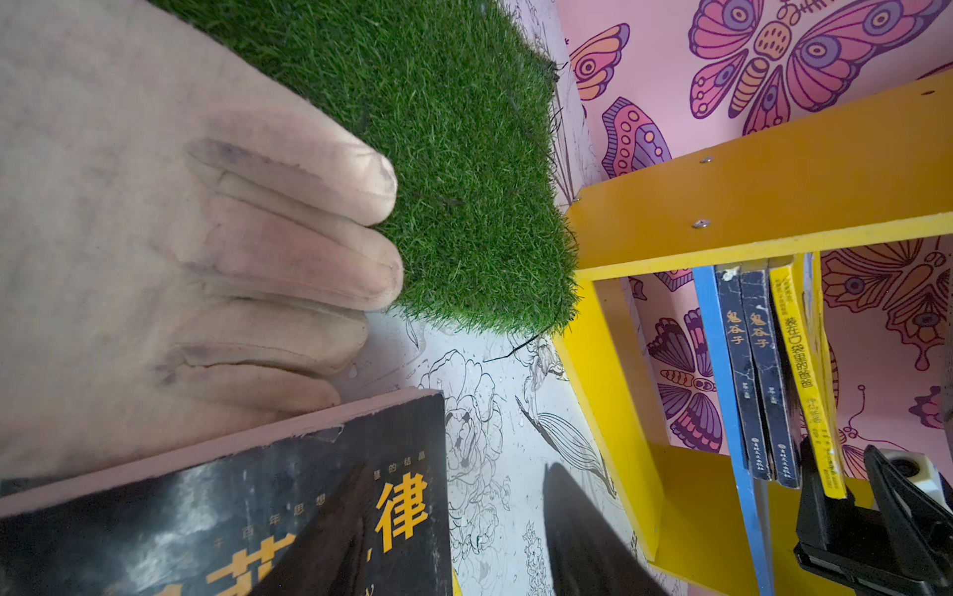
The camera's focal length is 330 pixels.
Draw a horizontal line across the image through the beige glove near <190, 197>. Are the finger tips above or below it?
below

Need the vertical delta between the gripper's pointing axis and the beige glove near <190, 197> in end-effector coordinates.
up 6.4 centimetres

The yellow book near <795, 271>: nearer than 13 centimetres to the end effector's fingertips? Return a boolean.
false

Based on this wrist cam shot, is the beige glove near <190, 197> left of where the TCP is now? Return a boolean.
true

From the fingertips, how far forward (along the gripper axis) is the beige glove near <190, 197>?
5.1 centimetres

